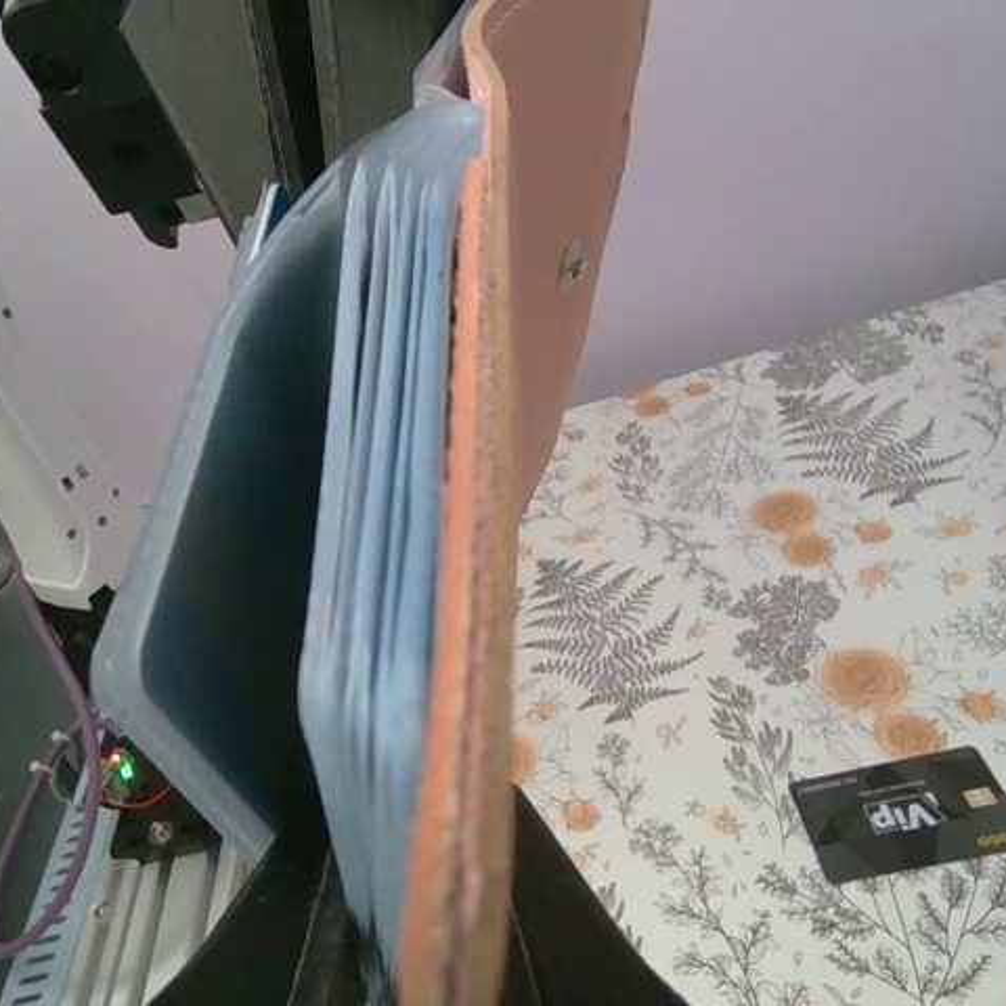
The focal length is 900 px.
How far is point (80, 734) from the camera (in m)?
0.63
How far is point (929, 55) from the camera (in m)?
0.65
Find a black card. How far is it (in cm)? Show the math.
Location: (919, 812)
Endpoints: (808, 835), (1005, 795)
Apparent size = √((1005 - 808)² + (835 - 795)²) = 201 px
Physical size ≈ 8.5 cm
Distance from the camera = focal length · physical size / apparent size = 900 · 8.5 / 201 = 38.1 cm
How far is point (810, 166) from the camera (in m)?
0.69
